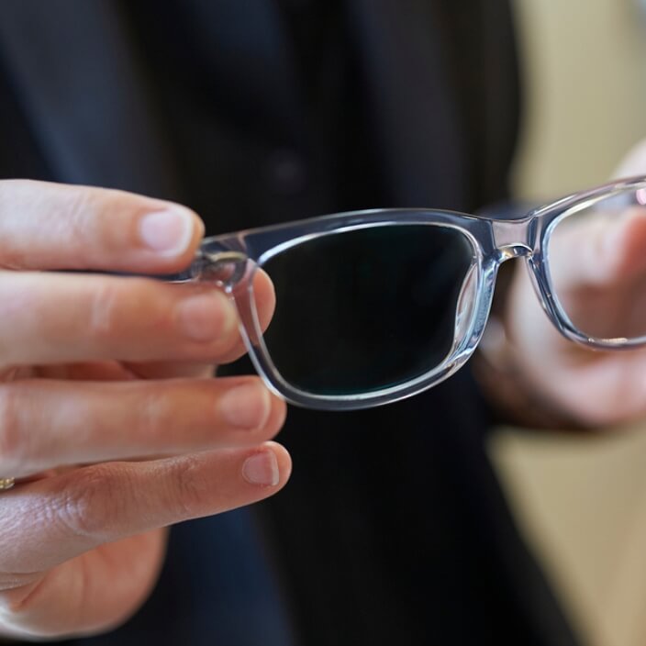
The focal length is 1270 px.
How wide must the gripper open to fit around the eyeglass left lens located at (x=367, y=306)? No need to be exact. 0.05 m
